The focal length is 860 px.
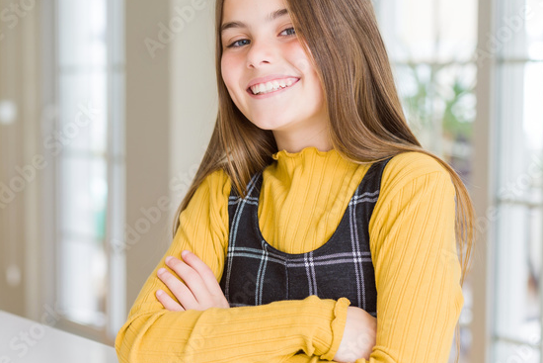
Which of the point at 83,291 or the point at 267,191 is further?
the point at 83,291

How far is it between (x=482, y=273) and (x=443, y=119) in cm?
48

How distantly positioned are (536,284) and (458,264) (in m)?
1.39

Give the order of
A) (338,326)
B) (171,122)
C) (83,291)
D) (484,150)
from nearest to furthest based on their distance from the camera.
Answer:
(338,326)
(484,150)
(171,122)
(83,291)

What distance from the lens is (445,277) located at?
107cm

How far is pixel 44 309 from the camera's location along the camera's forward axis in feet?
13.4

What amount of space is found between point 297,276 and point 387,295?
6.5 inches

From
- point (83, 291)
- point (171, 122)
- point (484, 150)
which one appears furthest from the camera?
point (83, 291)

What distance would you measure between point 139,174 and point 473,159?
1.36 m

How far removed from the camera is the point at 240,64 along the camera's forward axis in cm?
123

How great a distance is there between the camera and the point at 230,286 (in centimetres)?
125

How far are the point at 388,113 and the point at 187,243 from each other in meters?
0.35

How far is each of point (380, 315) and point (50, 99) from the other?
3.21 metres

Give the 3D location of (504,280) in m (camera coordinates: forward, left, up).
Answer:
(2.45, -0.67, -0.28)

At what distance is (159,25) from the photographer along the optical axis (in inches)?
123

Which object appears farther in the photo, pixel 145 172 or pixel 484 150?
pixel 145 172

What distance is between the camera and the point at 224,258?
128 centimetres

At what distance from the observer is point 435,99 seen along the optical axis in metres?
2.61

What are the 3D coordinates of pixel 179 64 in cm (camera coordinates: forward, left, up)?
(309, 33, 42)

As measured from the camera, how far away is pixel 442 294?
105cm

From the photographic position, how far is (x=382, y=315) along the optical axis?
104cm

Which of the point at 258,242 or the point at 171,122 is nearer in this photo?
the point at 258,242

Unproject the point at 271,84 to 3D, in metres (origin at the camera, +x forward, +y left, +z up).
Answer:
(1.20, 0.00, 0.14)
